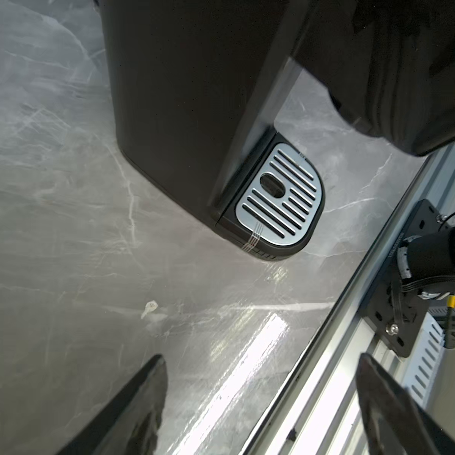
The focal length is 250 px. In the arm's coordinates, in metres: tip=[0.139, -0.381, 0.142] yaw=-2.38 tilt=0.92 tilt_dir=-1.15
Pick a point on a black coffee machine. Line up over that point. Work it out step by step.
Black coffee machine: at (226, 73)
Spot straight below the gripper: (200, 348)
Offset right in the picture ≈ -0.025 m, after correcting for the viewing angle (in raw pixels, the point is right of the landing spot)
Offset up in the picture ≈ 0.110 m
Picture right, in the arm's axes = (cos(yaw), sin(yaw)) = (cos(-2.38), sin(-2.38)) = (-0.724, -0.690)
Picture up, in the arm's axes = (-sin(yaw), cos(yaw)) = (0.690, -0.724)
Move = offset right × picture right + offset up × picture up = -0.025 × (-0.724, -0.690) + 0.110 × (0.690, -0.724) = (0.094, -0.062) m
New position = tip + move = (0.139, -0.381) + (0.094, -0.062) = (0.233, -0.443) m
Distance to move = √(0.094² + (-0.062)²) = 0.113 m
Lined up to begin with (within 0.02 m)? 0.113 ≥ 0.02, so no
